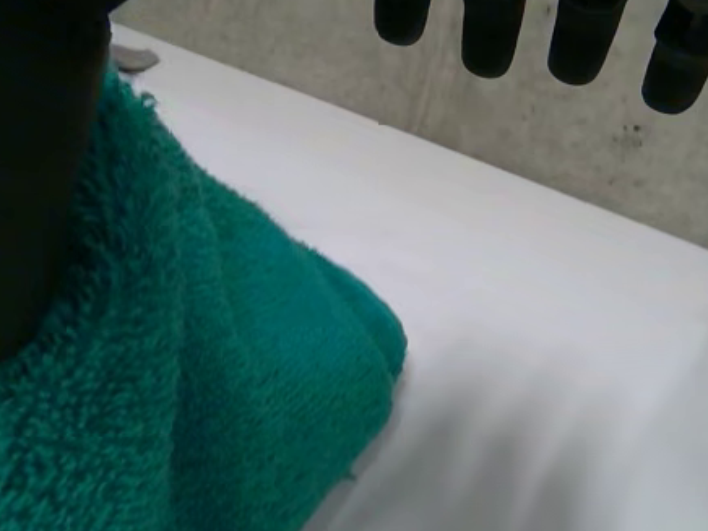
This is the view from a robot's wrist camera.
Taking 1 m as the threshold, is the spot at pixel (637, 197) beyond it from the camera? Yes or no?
No.
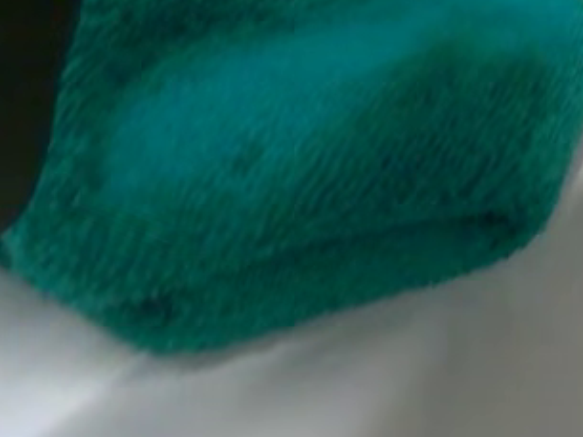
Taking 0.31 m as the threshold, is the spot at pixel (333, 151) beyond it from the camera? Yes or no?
No.
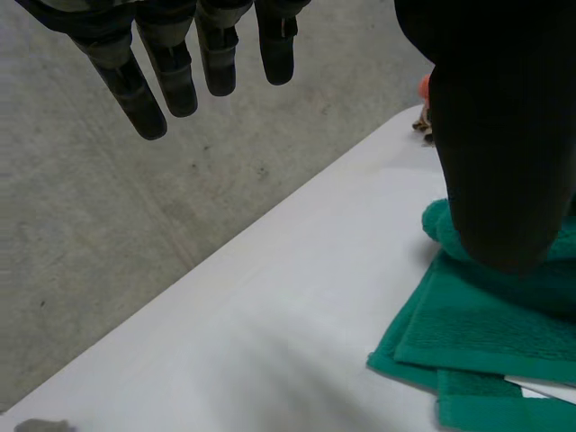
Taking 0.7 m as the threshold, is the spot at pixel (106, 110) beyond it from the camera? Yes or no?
No.
